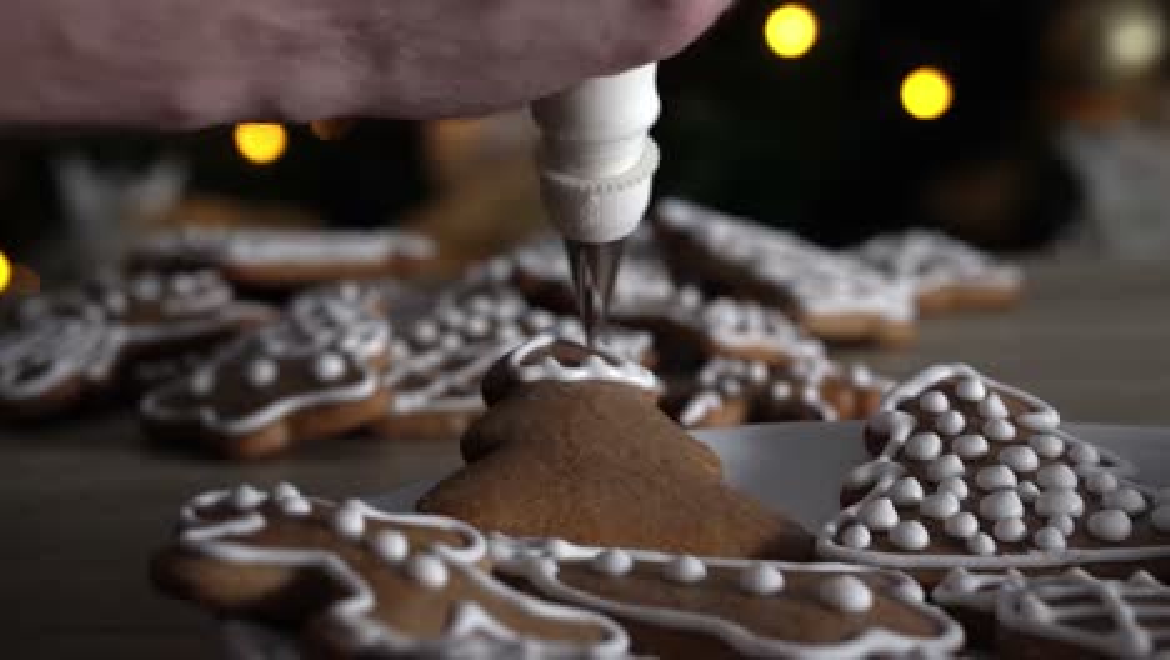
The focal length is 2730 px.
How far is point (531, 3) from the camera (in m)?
0.480
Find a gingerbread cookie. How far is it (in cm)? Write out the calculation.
Pixel: (598, 463)
Endpoints: (478, 423), (808, 543)
Span in pixels = sqrt((808 - 478)^2 + (543 - 423)^2) = 351 px
Actual span ≈ 6.2 cm
Depth = focal length * actual span / span in pixels = 2730 * 6.2 / 351 = 48.2 cm
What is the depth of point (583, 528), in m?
0.470
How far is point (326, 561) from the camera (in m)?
0.428
